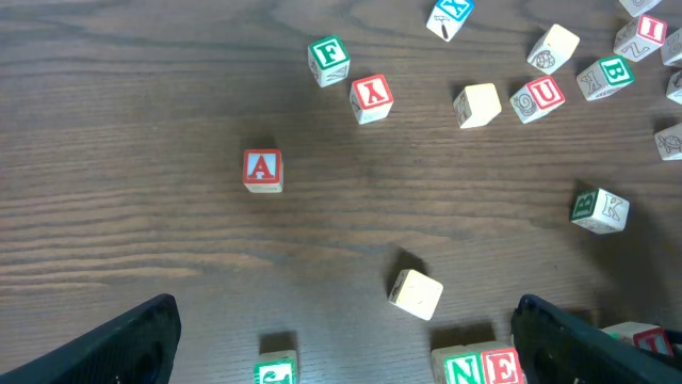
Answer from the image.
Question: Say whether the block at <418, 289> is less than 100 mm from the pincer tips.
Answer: No.

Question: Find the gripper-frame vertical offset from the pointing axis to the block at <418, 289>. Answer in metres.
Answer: Down: 0.117 m.

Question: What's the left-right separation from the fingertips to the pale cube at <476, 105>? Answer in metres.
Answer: Right: 0.123 m.

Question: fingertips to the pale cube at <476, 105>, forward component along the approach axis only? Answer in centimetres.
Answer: Approx. 24.9 cm.

